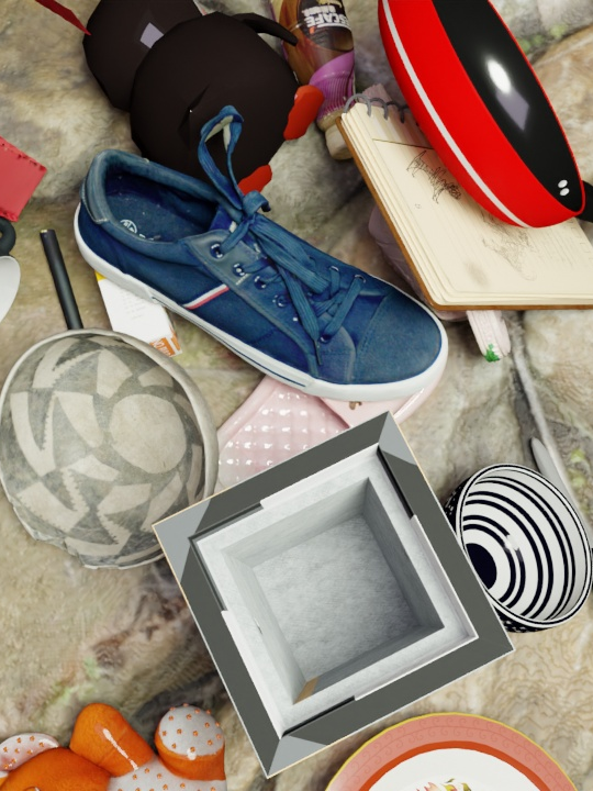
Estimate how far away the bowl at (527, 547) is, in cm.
73.3
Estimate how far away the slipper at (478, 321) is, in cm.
77.6
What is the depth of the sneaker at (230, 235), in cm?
71.1
